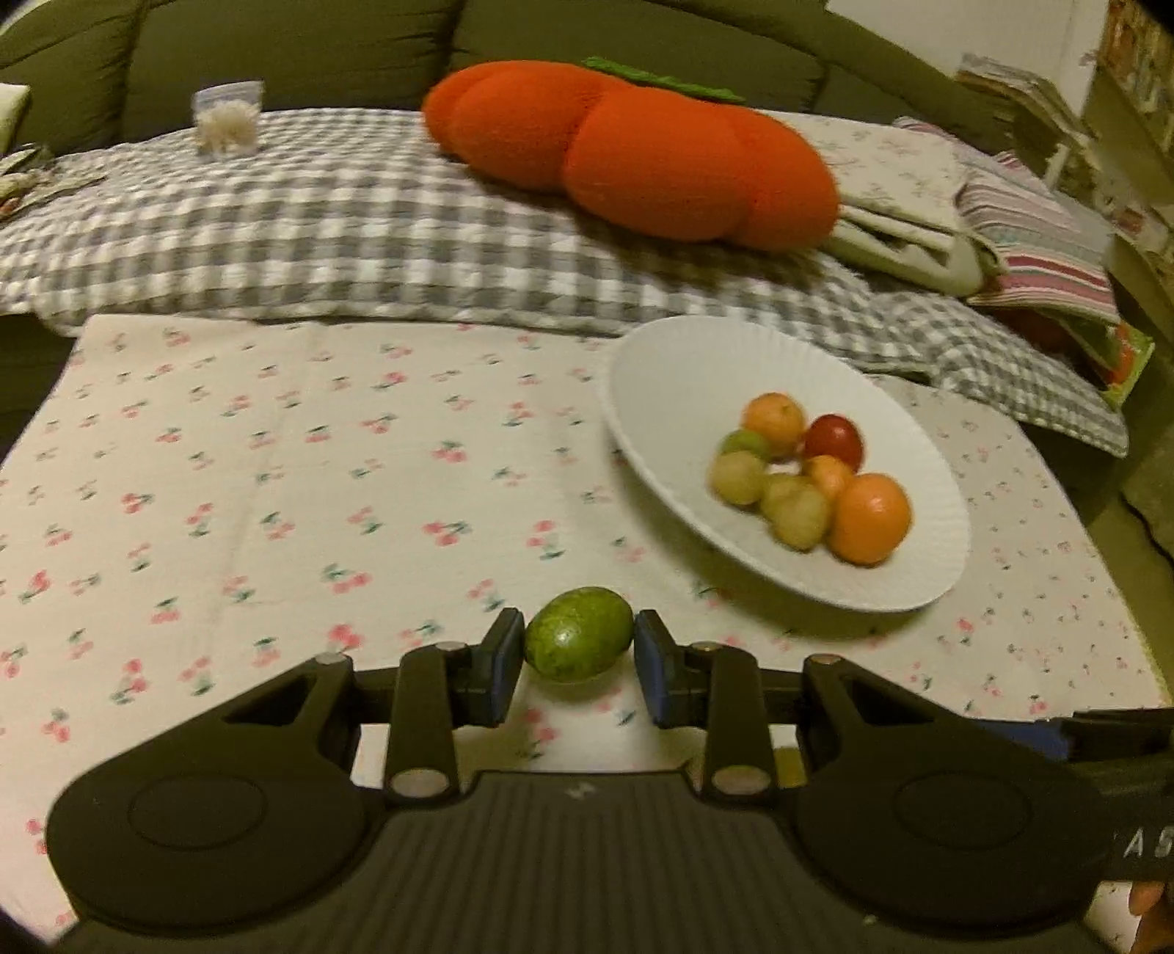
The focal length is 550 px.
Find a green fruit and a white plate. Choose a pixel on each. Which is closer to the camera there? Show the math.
Green fruit: at (580, 630), depth ≈ 15.0 cm
White plate: at (679, 382), depth ≈ 28.8 cm
Depths: 15.0 < 28.8
Answer: green fruit
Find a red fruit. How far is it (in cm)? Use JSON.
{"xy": [833, 435], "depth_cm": 26.6}
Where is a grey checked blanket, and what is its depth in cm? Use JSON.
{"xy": [348, 216], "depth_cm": 29.7}
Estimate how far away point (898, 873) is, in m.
0.039
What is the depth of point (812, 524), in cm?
21.7
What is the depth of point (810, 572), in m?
0.210
